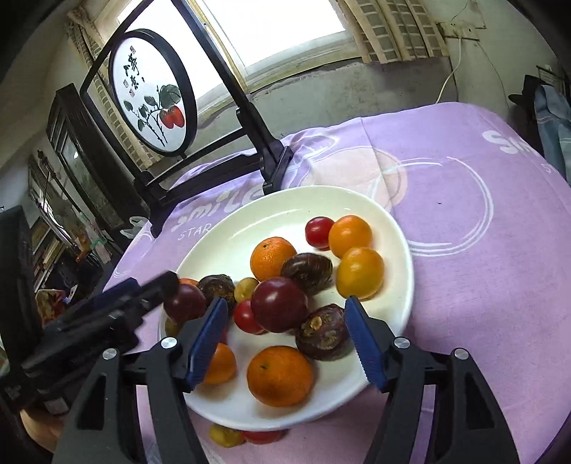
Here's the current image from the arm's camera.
**Question:** Ranking the spot at (306,134) and the spot at (340,268) by distance from the camera, which comes out farther? Answer in a sentence.
**Answer:** Between the spot at (340,268) and the spot at (306,134), the one that lies farther from the camera is the spot at (306,134).

**Question:** Which has more distance from the camera: the spot at (390,306) or the spot at (395,187)? Answer in a sentence.
**Answer:** Looking at the spot at (395,187) and the spot at (390,306), the one further back is the spot at (395,187).

**Question:** how far past the spot at (461,160) is the spot at (107,190), depth-wise
[m] Round it. Answer in a sentence.
**Answer:** Measured from the camera, the spot at (107,190) sits behind the spot at (461,160) by 0.91 metres.

